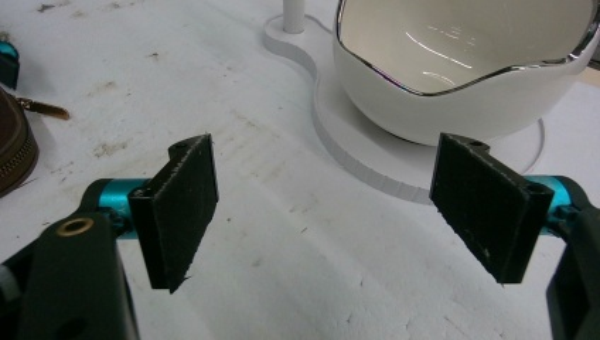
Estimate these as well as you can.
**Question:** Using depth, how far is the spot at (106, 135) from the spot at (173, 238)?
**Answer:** Roughly 7.3 in

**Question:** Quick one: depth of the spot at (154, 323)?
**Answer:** Roughly 5.8 in

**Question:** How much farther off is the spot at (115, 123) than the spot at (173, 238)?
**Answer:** Roughly 5.9 in

